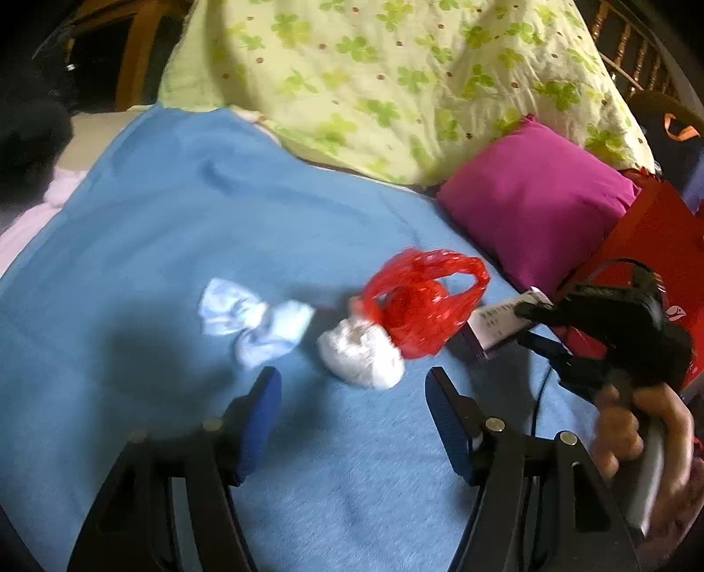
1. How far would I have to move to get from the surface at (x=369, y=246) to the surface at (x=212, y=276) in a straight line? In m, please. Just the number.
0.183
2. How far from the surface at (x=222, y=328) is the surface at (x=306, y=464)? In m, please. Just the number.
0.107
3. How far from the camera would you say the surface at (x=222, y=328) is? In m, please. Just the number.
0.173
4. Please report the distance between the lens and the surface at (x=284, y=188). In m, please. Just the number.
0.363
